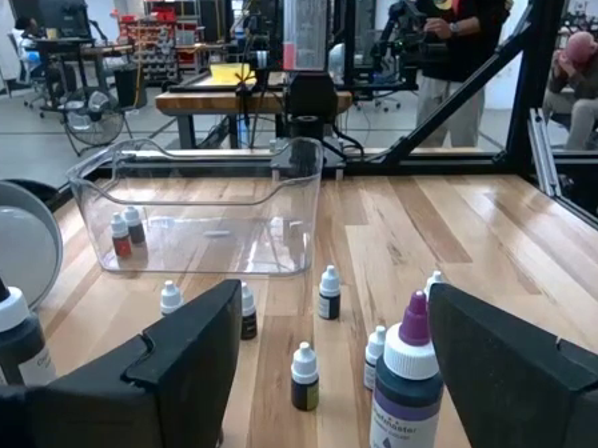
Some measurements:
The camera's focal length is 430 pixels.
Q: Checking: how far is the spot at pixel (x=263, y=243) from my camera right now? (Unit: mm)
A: Depth: 435 mm.
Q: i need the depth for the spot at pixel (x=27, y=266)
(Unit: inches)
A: Depth: 15.2 in.
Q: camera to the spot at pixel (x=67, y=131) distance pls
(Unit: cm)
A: I'd say 368.4 cm.
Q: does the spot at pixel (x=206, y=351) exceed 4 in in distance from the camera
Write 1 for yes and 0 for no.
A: 0
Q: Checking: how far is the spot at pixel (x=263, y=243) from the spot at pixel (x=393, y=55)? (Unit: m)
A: Looks like 2.106 m.
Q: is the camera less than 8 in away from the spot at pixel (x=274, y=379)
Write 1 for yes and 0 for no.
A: 0
